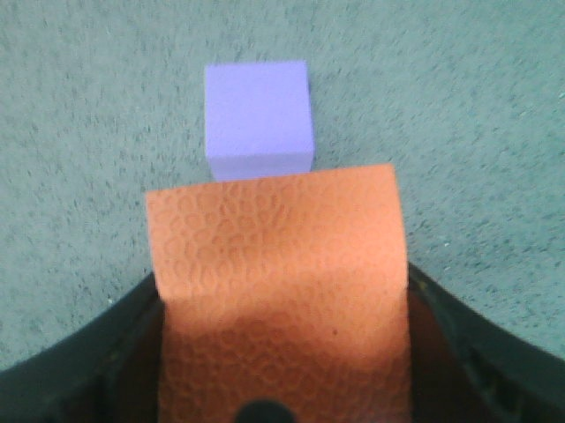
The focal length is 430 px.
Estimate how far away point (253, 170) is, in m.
0.259
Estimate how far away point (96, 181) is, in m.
0.295
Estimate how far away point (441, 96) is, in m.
0.316
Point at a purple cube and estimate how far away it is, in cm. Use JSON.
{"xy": [258, 119], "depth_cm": 24.3}
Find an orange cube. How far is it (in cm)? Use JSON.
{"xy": [278, 282], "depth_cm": 10.1}
